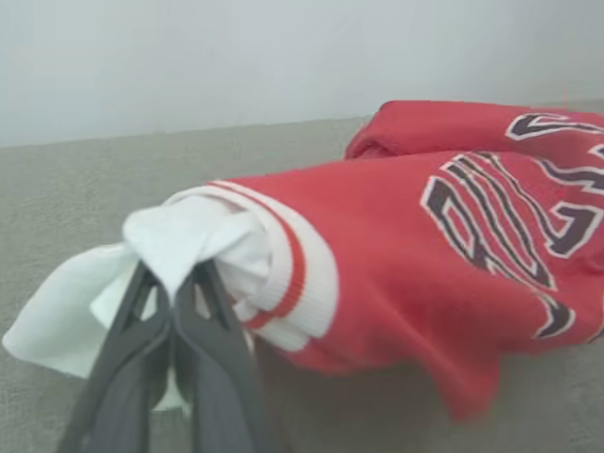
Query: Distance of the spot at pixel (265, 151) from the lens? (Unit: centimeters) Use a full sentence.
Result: In this image, the depth of the spot at pixel (265, 151) is roughly 40 cm.
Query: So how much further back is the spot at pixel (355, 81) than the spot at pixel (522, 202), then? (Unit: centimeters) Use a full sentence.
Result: Relative to the spot at pixel (522, 202), the spot at pixel (355, 81) is further back by 45 cm.
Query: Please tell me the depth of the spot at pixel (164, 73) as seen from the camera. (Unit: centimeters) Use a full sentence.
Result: Looking through the camera, the spot at pixel (164, 73) is about 56 cm away.
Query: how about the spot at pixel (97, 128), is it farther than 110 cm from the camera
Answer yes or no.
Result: No
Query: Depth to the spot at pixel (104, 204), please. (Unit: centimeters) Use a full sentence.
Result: From the lens, the spot at pixel (104, 204) is about 31 cm away.
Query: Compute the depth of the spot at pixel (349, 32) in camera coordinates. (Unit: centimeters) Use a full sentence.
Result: The camera is separated from the spot at pixel (349, 32) by 64 cm.
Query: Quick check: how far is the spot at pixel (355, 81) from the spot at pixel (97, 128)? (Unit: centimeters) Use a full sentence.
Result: A straight line from the spot at pixel (355, 81) to the spot at pixel (97, 128) would be 33 cm long.
